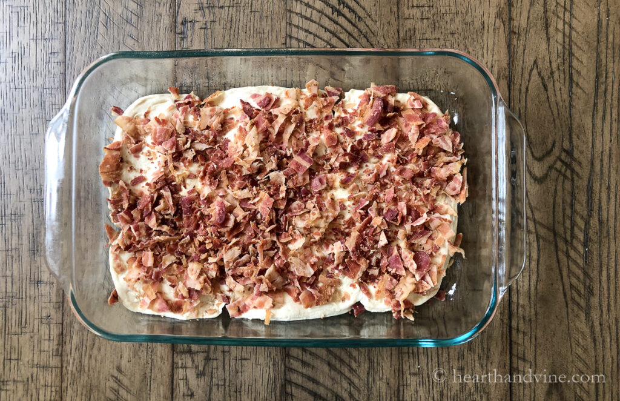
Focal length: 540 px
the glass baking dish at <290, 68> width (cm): 23.8
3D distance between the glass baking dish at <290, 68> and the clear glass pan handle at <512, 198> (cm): 20.3
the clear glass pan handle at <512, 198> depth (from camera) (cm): 41.7
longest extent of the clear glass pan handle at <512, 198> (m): 0.151
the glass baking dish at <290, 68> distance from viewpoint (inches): 17.3
